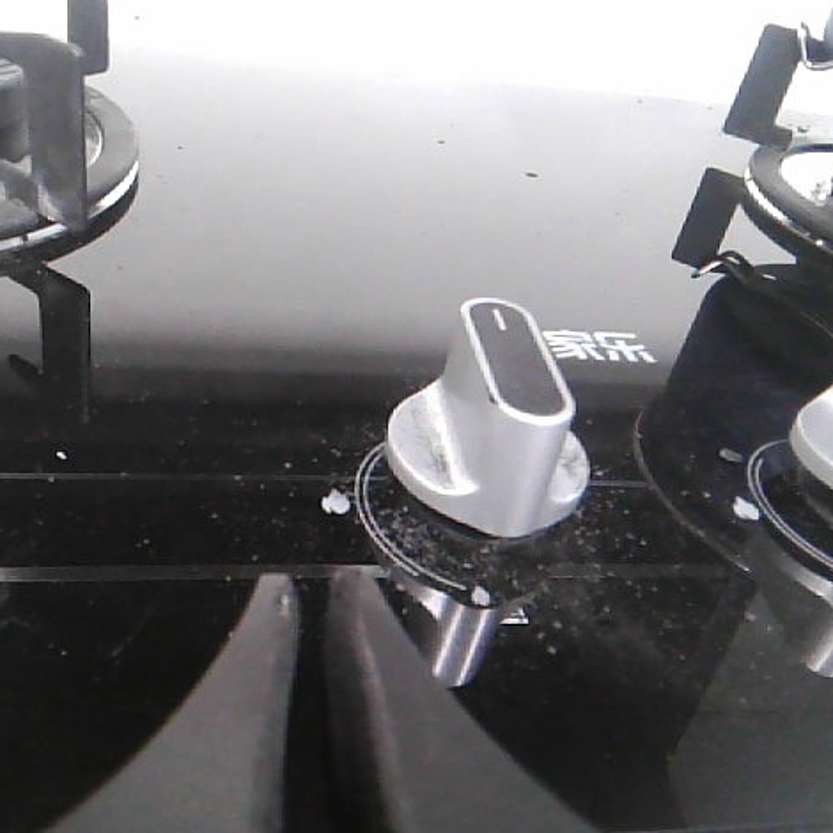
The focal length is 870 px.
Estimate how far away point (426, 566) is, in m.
0.179
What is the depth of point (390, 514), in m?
0.190
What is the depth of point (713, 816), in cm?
14.2
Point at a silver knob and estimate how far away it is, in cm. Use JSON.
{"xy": [484, 447], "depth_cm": 16.9}
